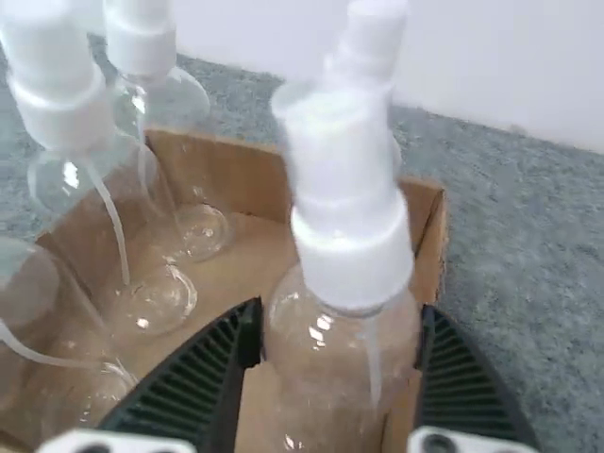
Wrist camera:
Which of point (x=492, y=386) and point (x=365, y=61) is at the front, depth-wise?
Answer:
point (x=492, y=386)
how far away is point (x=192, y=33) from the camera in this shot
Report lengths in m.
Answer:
0.40 m
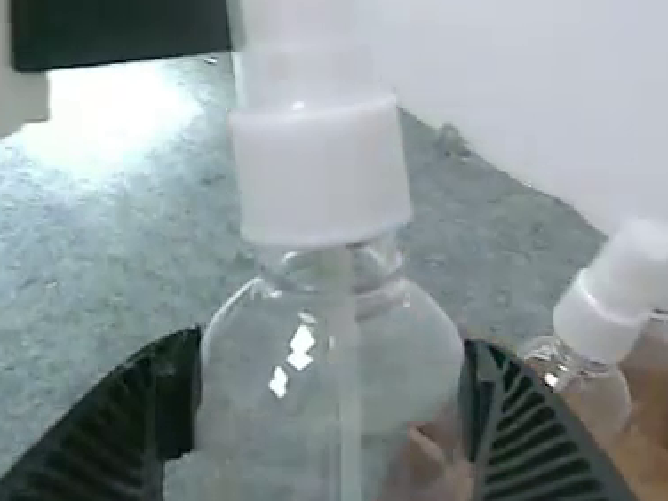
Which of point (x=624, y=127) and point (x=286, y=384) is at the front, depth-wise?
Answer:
point (x=286, y=384)
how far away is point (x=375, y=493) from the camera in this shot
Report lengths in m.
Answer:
0.12 m
